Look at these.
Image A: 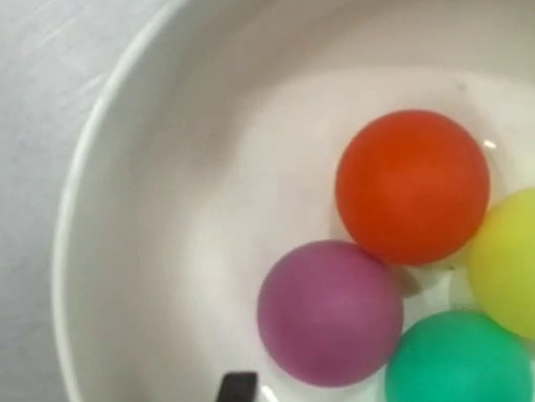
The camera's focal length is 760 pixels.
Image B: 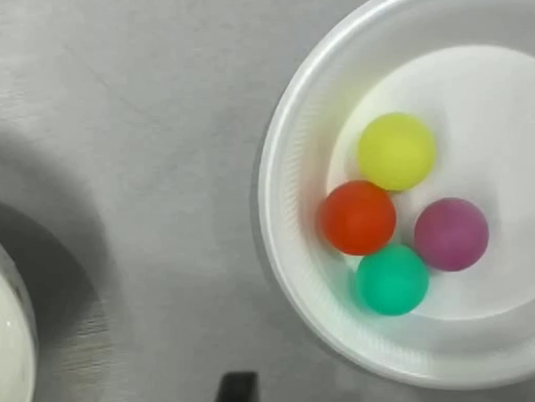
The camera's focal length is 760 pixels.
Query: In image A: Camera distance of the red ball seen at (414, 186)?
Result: I'd estimate 184 mm.
